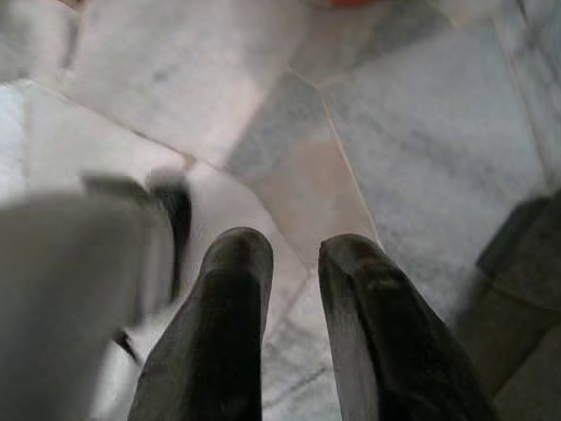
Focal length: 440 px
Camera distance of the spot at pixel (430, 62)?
about 64.6 cm
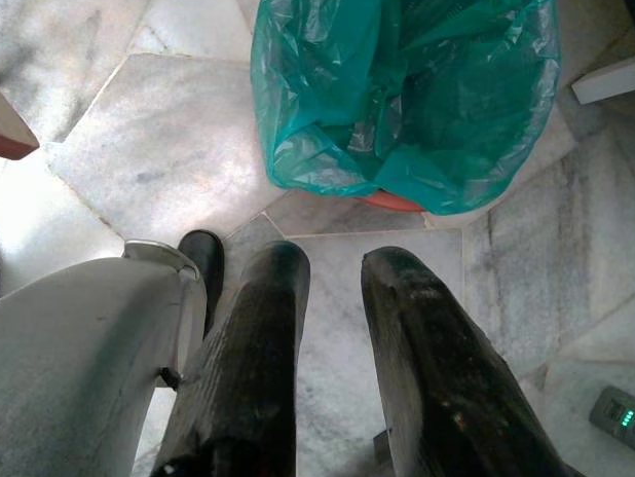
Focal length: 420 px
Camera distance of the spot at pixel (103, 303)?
about 16.5 cm
